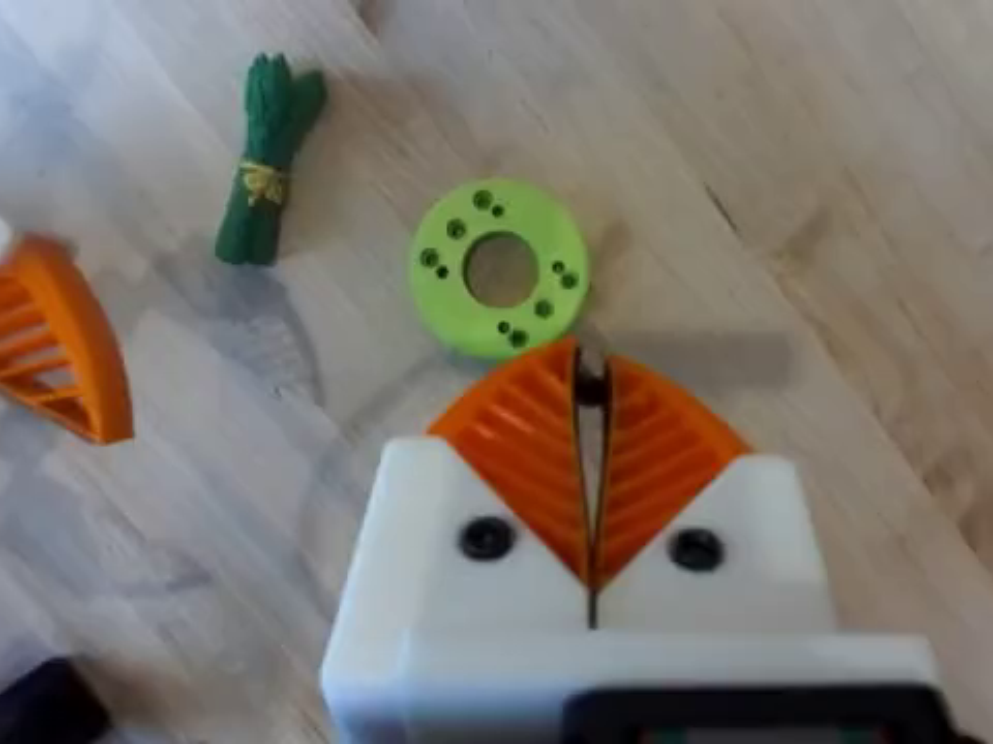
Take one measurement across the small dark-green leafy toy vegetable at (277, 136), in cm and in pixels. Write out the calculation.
Physical size ≈ 9.6 cm
Edge pixels: (253, 266), (290, 66)
Apparent size = √((290 − 253)² + (266 − 66)²) = 203 px
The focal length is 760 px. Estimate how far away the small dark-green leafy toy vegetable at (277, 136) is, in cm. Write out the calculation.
Depth = focal length × physical size ÷ apparent size = 760 × 9.6 ÷ 203 = 35.9 cm
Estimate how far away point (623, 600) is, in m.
0.128
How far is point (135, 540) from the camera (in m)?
0.385
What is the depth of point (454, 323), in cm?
37.3
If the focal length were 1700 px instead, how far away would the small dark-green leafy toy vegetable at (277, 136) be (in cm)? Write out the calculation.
Depth = focal length × physical size ÷ apparent size = 1700 × 9.6 ÷ 203 = 80.4 cm
